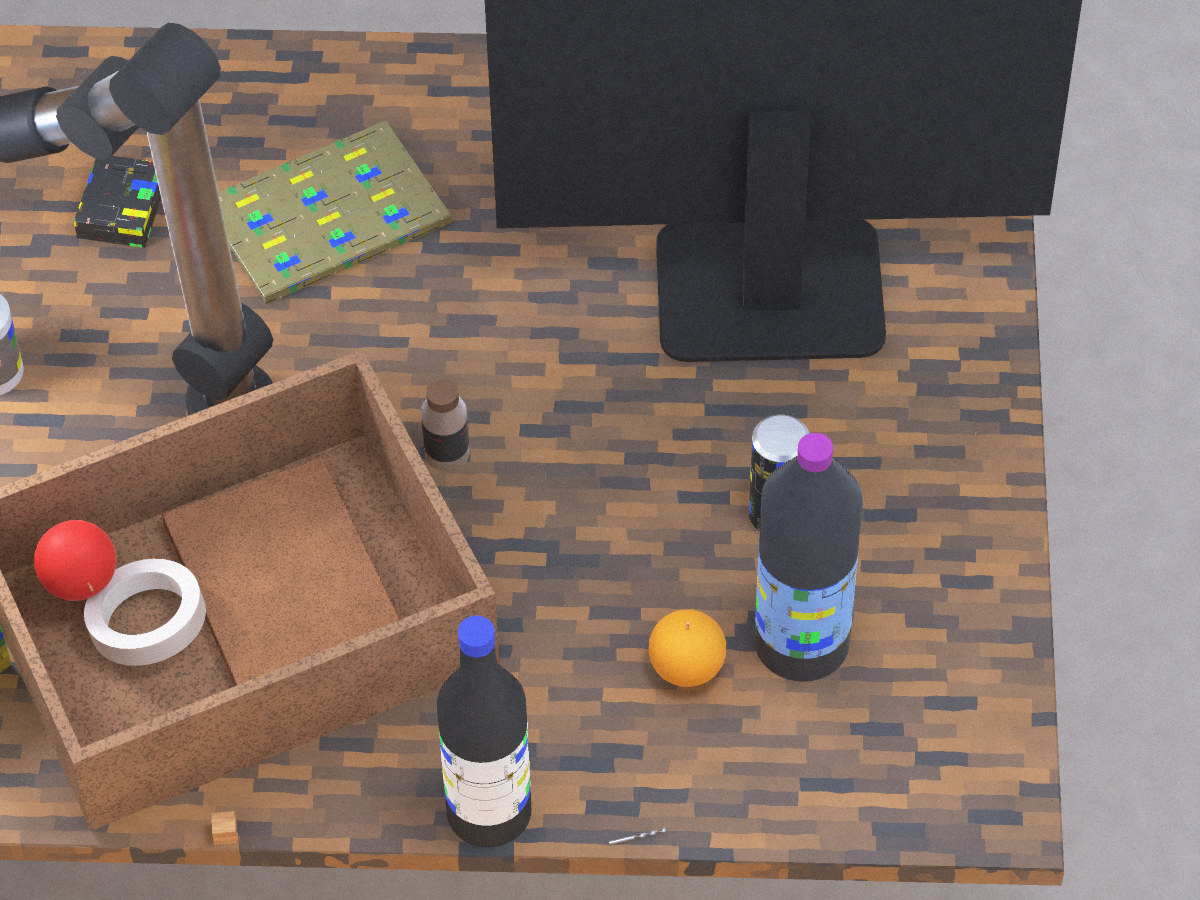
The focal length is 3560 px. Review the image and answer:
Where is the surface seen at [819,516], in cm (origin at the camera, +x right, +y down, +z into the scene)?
(18.8, 5.7, 305.4)

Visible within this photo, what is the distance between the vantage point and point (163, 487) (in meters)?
3.334

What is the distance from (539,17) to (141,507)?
60.3 centimetres

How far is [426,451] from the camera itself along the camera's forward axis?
3.384m

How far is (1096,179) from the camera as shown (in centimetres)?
479.7

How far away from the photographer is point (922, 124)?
3.302 meters

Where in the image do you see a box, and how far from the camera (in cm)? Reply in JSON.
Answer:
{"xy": [279, 570], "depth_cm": 330.2}

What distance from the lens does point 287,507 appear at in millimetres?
3342

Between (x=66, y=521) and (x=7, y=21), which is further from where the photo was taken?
(x=7, y=21)

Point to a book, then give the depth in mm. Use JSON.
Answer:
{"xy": [329, 211], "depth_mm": 3559}

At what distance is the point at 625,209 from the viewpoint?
339.5cm

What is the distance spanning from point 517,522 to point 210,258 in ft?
1.298

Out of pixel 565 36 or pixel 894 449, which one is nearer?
pixel 565 36

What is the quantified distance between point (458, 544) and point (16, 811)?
46.1 cm

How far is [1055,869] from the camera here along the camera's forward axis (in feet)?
10.313

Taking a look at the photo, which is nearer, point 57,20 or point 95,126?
point 95,126

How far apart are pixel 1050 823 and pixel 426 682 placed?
1.886ft

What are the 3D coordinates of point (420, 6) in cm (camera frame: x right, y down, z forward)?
(-25.1, -62.0, 498.7)

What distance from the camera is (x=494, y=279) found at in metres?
3.524
